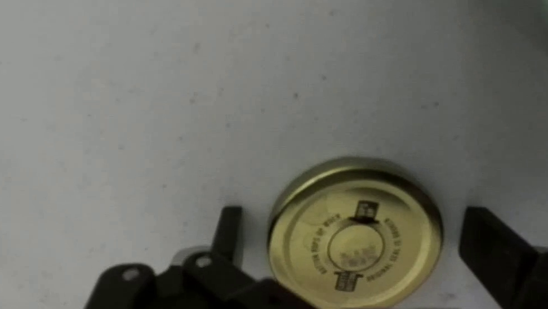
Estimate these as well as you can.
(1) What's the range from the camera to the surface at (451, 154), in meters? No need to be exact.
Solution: Close to 0.15 m.
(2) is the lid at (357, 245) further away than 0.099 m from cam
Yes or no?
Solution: Yes
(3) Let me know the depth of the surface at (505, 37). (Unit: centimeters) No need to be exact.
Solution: Close to 13 cm.
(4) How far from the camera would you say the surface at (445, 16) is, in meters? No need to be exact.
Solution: Around 0.13 m.
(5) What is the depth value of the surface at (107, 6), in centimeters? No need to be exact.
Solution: The camera is 13 cm from the surface at (107, 6).
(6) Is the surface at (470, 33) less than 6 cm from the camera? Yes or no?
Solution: No
